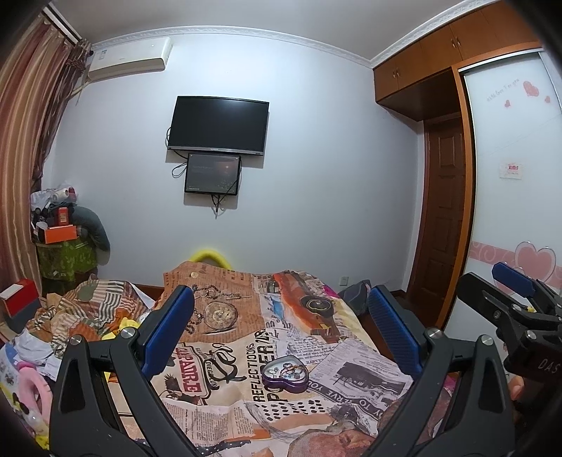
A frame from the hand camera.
Input: Between the bed at pixel x=224, y=337 and the purple heart-shaped tin at pixel x=285, y=372, which is further from where the shot was taken?
Output: The bed
Input: From the camera's point of view, how much farther is the surface at x=327, y=233 than the surface at x=273, y=367?
Output: 1.41 metres
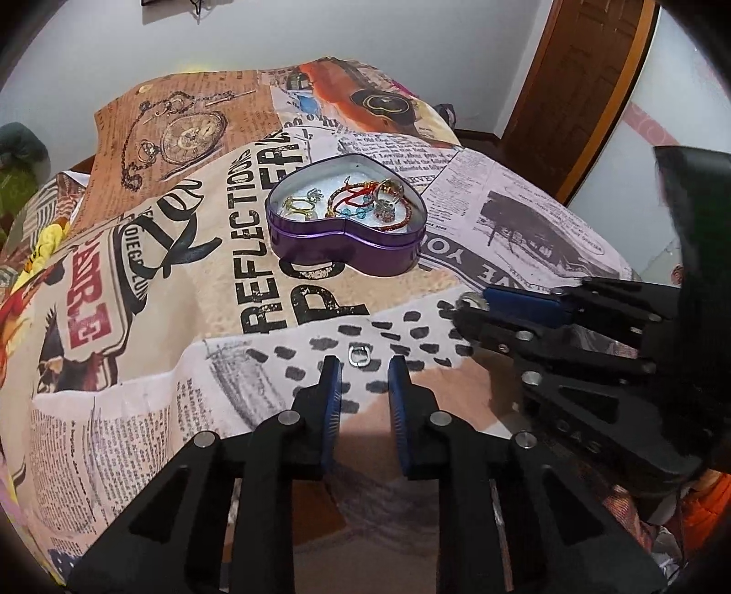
Input: Between the surface at x=232, y=89 and the bedspread at pixel x=137, y=365, which is further from where the shot was taken?
Output: The surface at x=232, y=89
Input: From the camera's point of view, how much farther is the surface at x=512, y=119 than the surface at x=323, y=169?
Output: 1.40 metres
